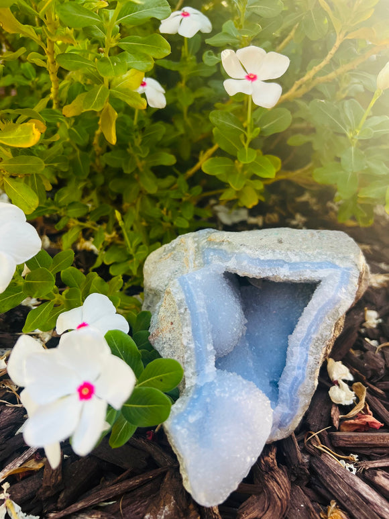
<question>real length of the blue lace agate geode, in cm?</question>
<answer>13.1</answer>
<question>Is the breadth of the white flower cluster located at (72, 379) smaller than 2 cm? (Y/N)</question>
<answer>N.</answer>
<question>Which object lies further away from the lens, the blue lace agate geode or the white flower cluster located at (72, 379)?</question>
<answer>blue lace agate geode</answer>
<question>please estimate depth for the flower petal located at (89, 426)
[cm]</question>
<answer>23.5</answer>
